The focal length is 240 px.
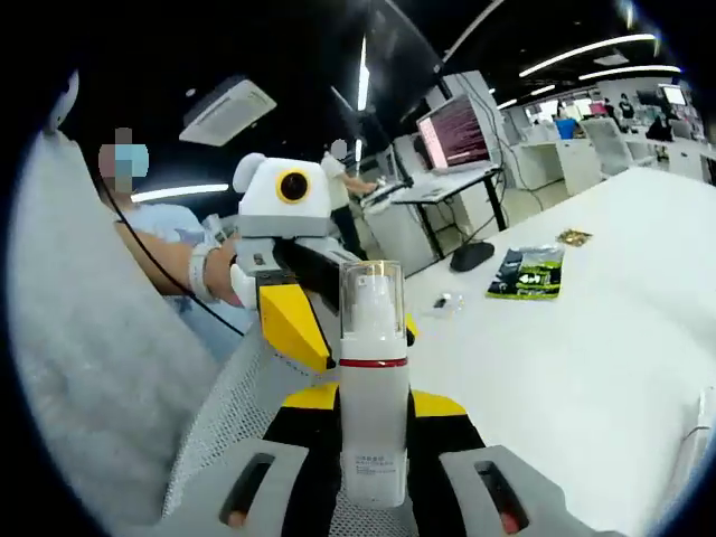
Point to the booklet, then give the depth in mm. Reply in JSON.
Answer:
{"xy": [526, 271], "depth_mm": 316}

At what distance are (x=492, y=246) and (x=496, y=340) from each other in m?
0.237

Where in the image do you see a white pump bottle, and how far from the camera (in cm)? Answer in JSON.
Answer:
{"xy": [373, 380], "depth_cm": 8.7}

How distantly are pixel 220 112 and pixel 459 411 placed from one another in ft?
9.007

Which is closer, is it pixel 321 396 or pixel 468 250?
pixel 321 396

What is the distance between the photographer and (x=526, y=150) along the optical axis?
7.985 feet

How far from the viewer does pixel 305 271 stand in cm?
16.5

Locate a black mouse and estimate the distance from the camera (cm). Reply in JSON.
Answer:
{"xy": [470, 255], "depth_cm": 42.4}

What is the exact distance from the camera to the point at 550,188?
2494 mm

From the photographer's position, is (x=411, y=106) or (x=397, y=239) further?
(x=397, y=239)

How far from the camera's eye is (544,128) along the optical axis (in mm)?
1845

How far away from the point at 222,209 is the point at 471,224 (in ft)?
15.794

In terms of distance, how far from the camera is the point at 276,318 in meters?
0.096

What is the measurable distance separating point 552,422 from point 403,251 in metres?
1.724

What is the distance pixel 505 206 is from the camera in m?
2.661

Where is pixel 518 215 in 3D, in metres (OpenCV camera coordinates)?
(1.632, -0.736, 2.221)

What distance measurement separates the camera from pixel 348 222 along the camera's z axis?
236.4 centimetres

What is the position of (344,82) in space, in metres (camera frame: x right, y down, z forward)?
(-0.392, -2.706, 2.359)

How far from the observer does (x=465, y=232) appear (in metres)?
1.913

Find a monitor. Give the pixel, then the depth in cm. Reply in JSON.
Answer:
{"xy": [453, 129], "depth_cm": 60.4}

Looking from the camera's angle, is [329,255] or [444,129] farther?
[444,129]
